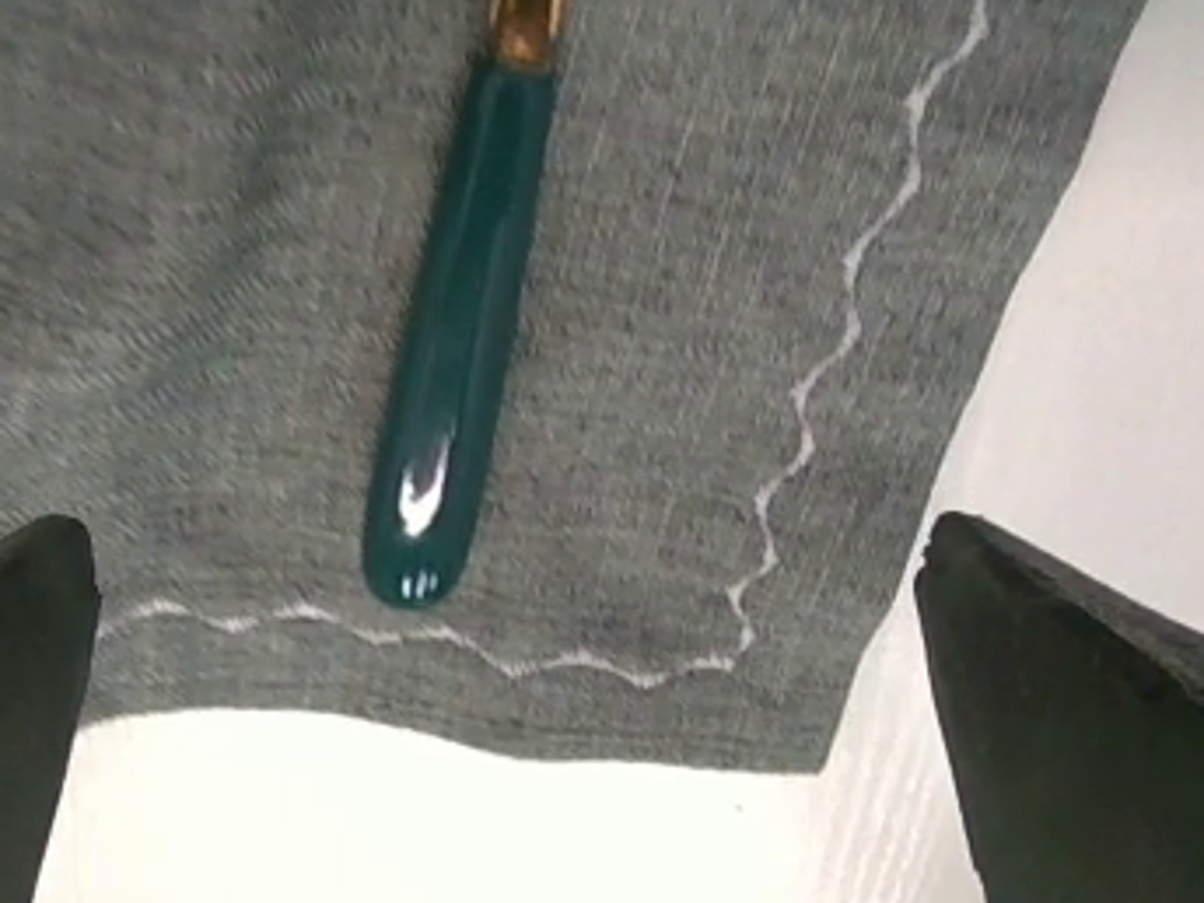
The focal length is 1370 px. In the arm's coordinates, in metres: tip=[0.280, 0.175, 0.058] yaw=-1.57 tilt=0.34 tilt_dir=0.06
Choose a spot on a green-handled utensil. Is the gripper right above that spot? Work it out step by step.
Green-handled utensil: at (435, 439)
Where the gripper would land: (511, 339)
Gap right in the image ~ -0.011 m
Gap up in the image ~ -0.014 m
Image right, in the arm's axes = (cos(yaw), sin(yaw)) = (cos(-1.57), sin(-1.57)) = (0.001, -1.000)
Image up, in the arm's axes = (-sin(yaw), cos(yaw)) = (1.000, 0.001)
Move = gap right * image right + gap up * image up = -0.011 * (0.001, -1.000) + (-0.014) * (1.000, 0.001) = (-0.014, 0.011) m
New position = tip + move = (0.280, 0.175) + (-0.014, 0.011) = (0.266, 0.186) m
Length of the move = sqrt((-0.014)**2 + 0.011**2) = 0.018 m
Lined up (within 0.02 m)? 0.018 < 0.02, so yes
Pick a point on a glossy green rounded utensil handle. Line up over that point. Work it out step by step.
Glossy green rounded utensil handle: at (421, 516)
Where the gripper would land: (511, 339)
Gap right in the image ~ -0.013 m
Gap up in the image ~ -0.027 m
Image right, in the arm's axes = (cos(yaw), sin(yaw)) = (cos(-1.57), sin(-1.57)) = (0.001, -1.000)
Image up, in the arm's axes = (-sin(yaw), cos(yaw)) = (1.000, 0.001)
Move = gap right * image right + gap up * image up = -0.013 * (0.001, -1.000) + (-0.027) * (1.000, 0.001) = (-0.027, 0.013) m
New position = tip + move = (0.280, 0.175) + (-0.027, 0.013) = (0.253, 0.188) m
Length of the move = sqrt((-0.027)**2 + 0.013**2) = 0.030 m
Lined up before the move (within 0.02 m)? 0.030 >= 0.02, so no
